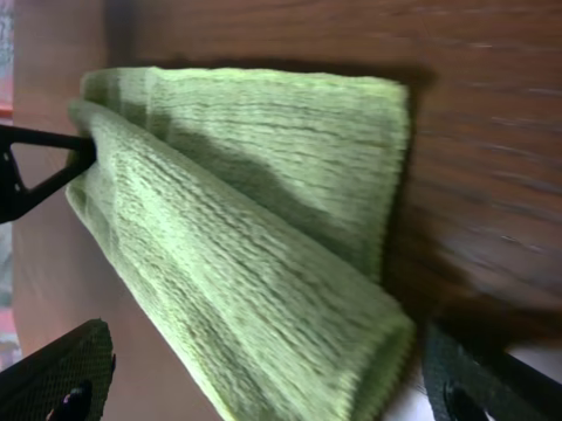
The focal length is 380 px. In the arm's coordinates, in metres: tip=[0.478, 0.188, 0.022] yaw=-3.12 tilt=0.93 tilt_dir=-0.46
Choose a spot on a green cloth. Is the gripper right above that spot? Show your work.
Green cloth: at (232, 198)
Spot straight below the gripper: (295, 337)
Offset right in the picture ≈ -0.037 m
Offset up in the picture ≈ 0.037 m
Picture right, in the arm's axes = (cos(yaw), sin(yaw)) = (cos(-3.12), sin(-3.12)) = (-1.000, -0.022)
Picture up, in the arm's axes = (-sin(yaw), cos(yaw)) = (0.022, -1.000)
Move = offset right × picture right + offset up × picture up = -0.037 × (-1.000, -0.022) + 0.037 × (0.022, -1.000) = (0.038, -0.036) m
Goal = tip + move = (0.478, 0.188) + (0.038, -0.036) = (0.516, 0.152) m
Length of the move = √(0.038² + (-0.036)²) = 0.052 m
Lined up (within 0.02 m)? 0.052 ≥ 0.02, so no
